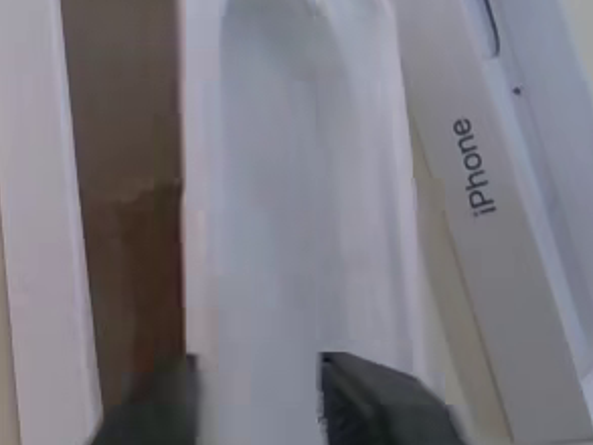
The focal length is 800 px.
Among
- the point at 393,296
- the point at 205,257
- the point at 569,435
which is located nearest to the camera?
the point at 205,257

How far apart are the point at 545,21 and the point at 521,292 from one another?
5.91 inches

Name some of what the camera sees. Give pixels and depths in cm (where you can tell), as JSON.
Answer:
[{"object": "thin white insert", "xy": [278, 330]}, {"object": "lid", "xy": [531, 156]}, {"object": "white box", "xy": [67, 187], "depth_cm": 13.1}]

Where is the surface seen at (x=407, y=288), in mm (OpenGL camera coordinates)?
(25, -16, -190)

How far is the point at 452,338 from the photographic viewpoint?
280 mm

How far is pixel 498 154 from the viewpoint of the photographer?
29.2cm

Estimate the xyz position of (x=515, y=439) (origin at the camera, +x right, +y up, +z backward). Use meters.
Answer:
(0.078, -0.079, -0.294)

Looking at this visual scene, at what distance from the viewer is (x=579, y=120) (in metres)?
0.381

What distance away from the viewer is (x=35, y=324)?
13.0 cm

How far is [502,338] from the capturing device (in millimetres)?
296

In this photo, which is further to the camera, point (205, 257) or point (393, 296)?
point (393, 296)

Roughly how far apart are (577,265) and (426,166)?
0.120 metres

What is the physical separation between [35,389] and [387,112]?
11.3cm

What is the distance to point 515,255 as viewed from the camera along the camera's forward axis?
0.965 feet

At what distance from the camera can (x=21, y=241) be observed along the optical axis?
0.135 meters

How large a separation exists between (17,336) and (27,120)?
3.8cm

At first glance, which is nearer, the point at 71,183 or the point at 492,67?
the point at 71,183

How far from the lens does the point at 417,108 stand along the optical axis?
0.302 m
